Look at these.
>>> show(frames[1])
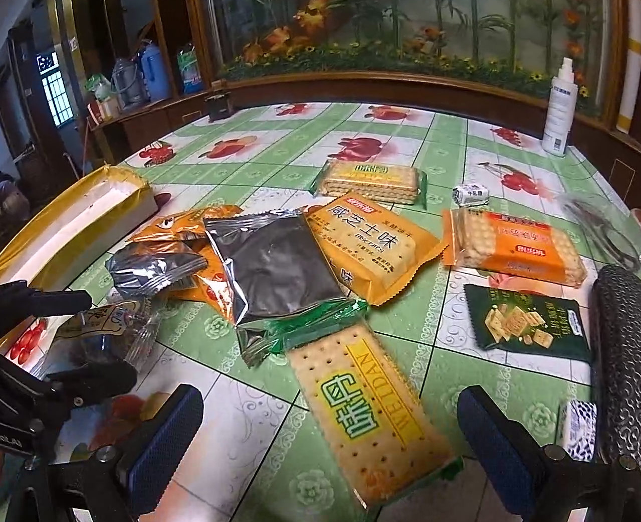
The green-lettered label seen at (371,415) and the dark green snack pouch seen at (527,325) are 11.2 cm apart.
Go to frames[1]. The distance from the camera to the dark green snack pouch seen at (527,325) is 15.3 cm.
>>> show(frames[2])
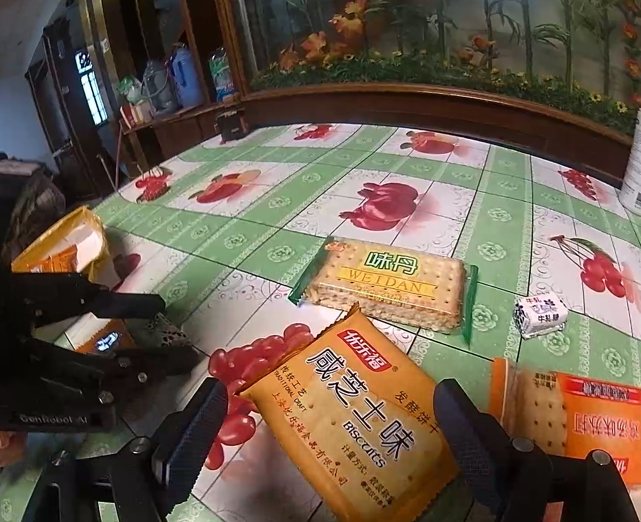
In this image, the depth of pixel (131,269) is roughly 26.3 cm.
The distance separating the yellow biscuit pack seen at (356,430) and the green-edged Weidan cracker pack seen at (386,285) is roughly 8.4 cm.
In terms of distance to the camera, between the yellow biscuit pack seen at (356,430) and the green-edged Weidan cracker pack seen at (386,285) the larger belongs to the green-edged Weidan cracker pack.
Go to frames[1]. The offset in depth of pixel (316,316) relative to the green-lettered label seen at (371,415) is 4.6 cm.
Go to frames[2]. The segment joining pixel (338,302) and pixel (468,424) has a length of 11.3 cm.
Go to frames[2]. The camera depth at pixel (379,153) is 37.5 cm.
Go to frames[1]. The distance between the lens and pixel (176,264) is 19.6 cm.
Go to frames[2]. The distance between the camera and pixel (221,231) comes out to 28.0 cm.
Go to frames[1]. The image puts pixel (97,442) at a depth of 12.8 cm.
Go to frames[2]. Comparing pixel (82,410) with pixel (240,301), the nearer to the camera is pixel (82,410).
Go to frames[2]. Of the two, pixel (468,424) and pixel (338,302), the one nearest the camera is pixel (468,424).
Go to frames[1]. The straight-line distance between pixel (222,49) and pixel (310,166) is 139.2 cm.
